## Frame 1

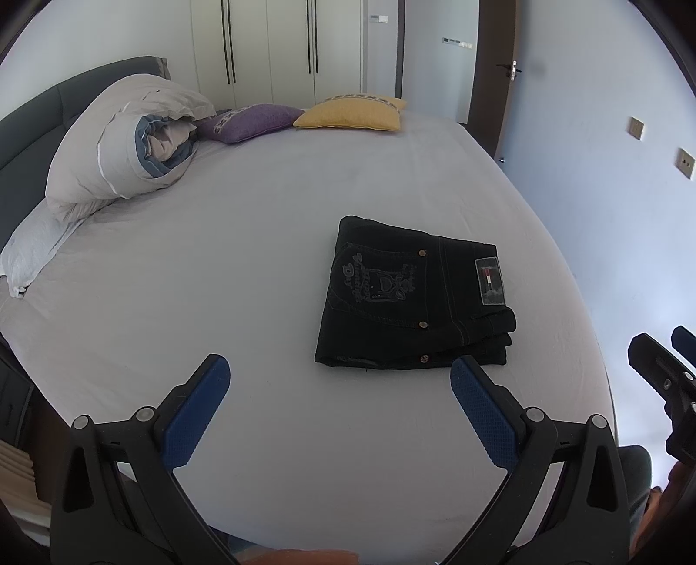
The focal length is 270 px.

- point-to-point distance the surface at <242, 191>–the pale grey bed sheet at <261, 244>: 0.240 m
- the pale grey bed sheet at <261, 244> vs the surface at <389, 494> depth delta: 0.264 m
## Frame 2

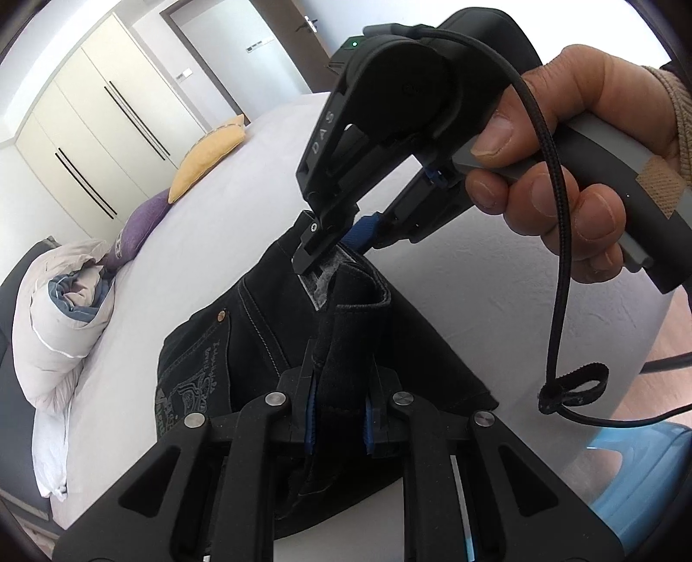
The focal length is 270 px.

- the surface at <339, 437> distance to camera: 0.084 m
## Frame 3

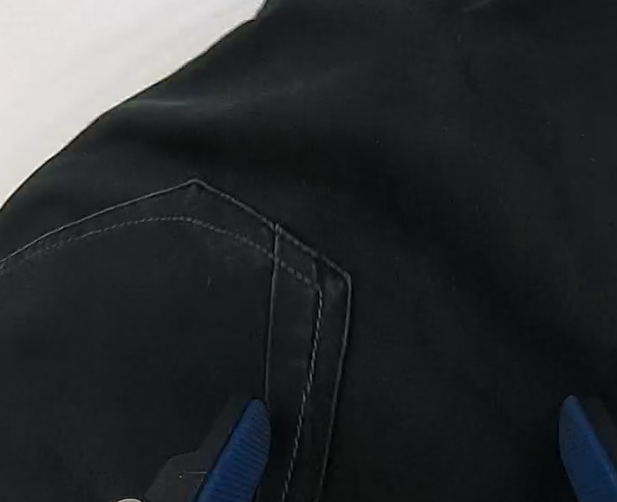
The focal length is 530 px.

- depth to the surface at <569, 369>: 0.104 m
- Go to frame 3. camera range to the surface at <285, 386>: 0.123 m
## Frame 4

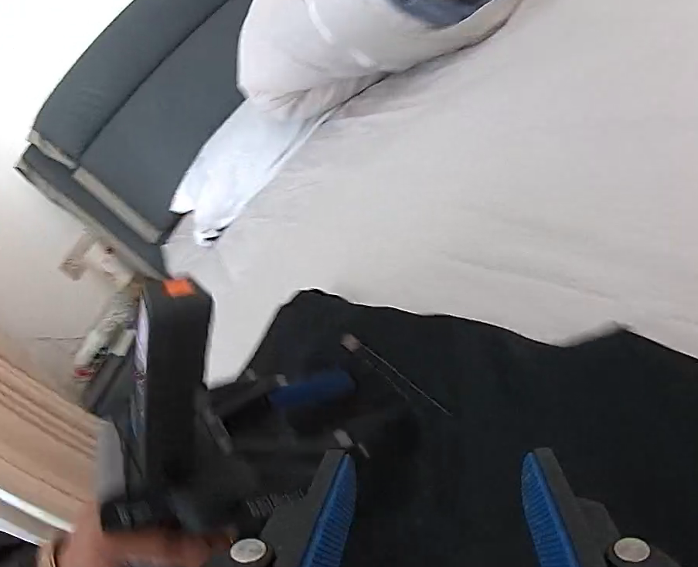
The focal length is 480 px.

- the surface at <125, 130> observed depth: 1.408 m
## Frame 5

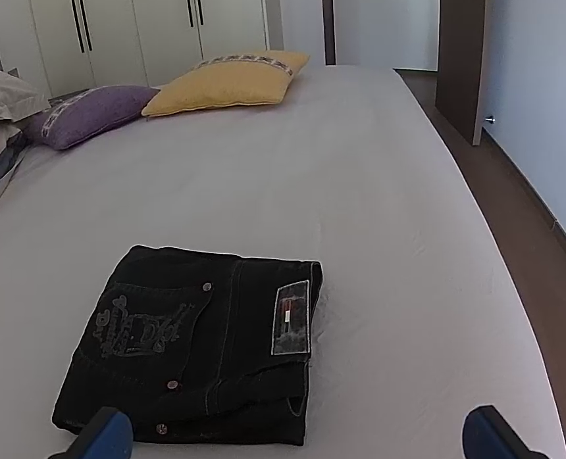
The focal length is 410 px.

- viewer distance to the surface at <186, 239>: 0.591 m
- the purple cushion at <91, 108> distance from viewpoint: 1.114 m
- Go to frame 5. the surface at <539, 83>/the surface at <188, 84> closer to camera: The surface at <188, 84>
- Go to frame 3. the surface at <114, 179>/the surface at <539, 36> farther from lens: The surface at <114, 179>
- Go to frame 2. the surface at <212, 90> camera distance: 2.394 m
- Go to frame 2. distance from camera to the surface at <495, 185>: 0.088 m
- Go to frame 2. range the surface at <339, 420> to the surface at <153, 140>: 3.190 m
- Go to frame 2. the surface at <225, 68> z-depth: 2.425 m
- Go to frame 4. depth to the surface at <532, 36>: 0.597 m
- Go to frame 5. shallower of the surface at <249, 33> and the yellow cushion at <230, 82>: The yellow cushion at <230, 82>
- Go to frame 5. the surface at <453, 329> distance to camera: 0.404 m
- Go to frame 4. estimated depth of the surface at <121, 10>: 1.317 m
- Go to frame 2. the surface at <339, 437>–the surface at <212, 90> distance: 3.684 m
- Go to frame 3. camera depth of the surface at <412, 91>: 0.133 m
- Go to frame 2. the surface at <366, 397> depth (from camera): 0.085 m
